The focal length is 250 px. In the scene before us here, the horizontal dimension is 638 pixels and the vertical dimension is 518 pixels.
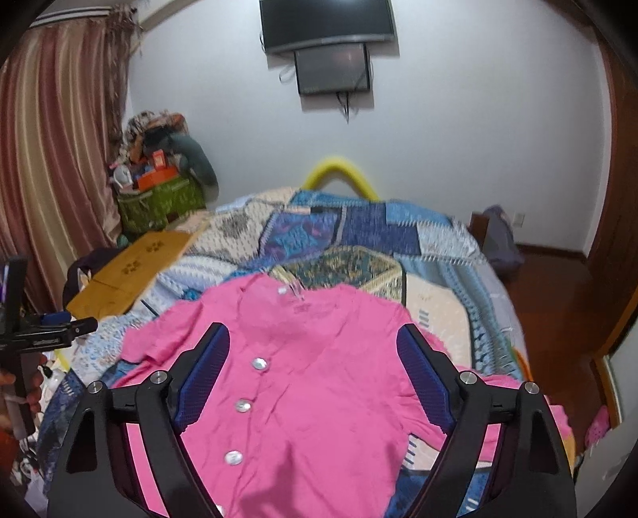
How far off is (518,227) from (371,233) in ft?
4.726

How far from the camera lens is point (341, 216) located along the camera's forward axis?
689 mm

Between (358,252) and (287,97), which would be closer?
(358,252)

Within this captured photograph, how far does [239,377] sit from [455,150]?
4.913 ft

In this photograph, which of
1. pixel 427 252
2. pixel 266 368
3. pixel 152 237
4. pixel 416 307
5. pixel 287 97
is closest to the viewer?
pixel 266 368

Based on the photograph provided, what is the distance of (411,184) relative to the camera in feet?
4.382

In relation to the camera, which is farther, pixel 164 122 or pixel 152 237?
pixel 164 122

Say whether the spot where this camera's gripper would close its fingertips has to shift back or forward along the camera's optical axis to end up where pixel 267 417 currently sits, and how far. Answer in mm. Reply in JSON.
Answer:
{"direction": "forward", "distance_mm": 81}

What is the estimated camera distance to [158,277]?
1.662ft

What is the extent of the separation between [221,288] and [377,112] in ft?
4.177

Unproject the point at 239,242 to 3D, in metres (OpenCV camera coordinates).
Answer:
(-0.203, -0.064, 0.670)

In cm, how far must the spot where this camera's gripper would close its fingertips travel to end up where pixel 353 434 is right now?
15.3

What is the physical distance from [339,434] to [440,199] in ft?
4.856

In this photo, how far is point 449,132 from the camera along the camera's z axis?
3.569 feet

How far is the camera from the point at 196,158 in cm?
140.9

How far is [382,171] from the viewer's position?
4.393 feet

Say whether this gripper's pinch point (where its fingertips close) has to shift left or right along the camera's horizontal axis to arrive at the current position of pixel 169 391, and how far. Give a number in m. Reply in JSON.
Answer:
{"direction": "left", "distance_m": 0.048}

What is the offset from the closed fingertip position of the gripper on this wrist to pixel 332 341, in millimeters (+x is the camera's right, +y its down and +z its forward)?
(24, 57, 160)

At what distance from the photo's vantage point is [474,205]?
127.9cm

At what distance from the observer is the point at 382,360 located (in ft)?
0.863

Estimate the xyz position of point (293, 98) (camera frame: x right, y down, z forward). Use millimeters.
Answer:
(-106, -978, 1204)

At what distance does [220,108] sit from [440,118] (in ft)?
4.476

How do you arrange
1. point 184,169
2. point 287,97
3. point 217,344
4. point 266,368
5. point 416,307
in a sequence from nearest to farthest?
1. point 217,344
2. point 266,368
3. point 416,307
4. point 287,97
5. point 184,169

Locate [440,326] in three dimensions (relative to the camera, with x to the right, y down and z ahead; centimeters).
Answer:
(17.0, 8.1, 28.7)

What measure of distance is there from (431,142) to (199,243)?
1.291 metres

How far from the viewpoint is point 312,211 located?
2.362 feet

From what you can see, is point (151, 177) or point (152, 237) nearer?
point (152, 237)
